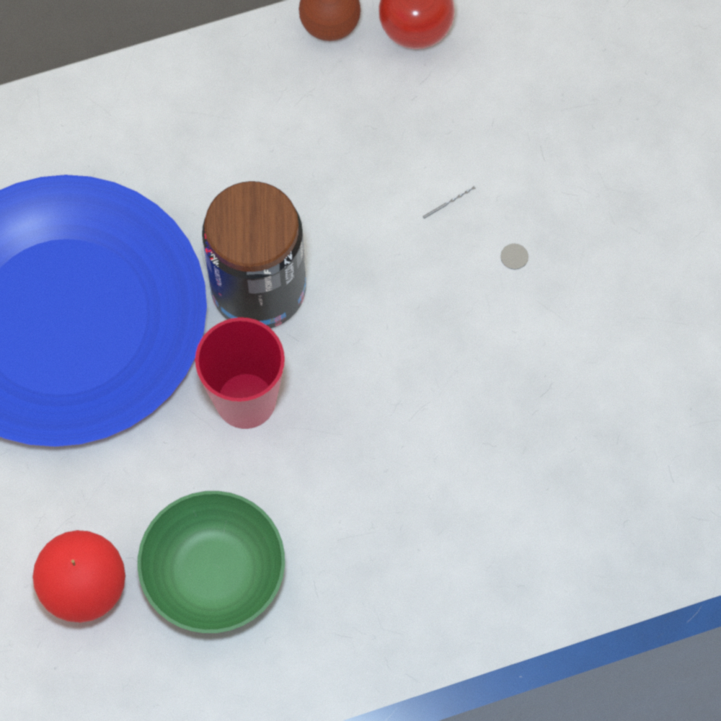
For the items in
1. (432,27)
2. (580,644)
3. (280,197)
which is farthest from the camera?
(432,27)

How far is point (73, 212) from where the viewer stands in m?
2.138

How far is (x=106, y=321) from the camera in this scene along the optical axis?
2109 mm

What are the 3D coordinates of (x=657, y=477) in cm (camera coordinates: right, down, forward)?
(25.5, 10.0, 206.1)

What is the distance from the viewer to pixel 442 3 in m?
2.160

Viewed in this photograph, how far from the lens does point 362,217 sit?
7.047 feet

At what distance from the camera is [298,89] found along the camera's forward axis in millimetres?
2194

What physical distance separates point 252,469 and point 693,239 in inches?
17.50

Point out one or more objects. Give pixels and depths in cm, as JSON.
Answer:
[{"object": "cup", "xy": [241, 370], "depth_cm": 208.4}, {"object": "coin", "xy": [514, 256], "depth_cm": 213.2}]

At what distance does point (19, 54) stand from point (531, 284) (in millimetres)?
922

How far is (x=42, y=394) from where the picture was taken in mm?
2085

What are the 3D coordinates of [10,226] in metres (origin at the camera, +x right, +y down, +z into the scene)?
(-0.311, -0.119, 2.134)

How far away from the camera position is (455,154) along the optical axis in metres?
2.170

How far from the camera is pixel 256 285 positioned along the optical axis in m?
2.009

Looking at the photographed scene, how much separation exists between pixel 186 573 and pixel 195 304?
23.9 centimetres

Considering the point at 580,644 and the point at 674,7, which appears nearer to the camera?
the point at 580,644

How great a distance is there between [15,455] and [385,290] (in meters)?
0.354

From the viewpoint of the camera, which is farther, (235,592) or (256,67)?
(256,67)
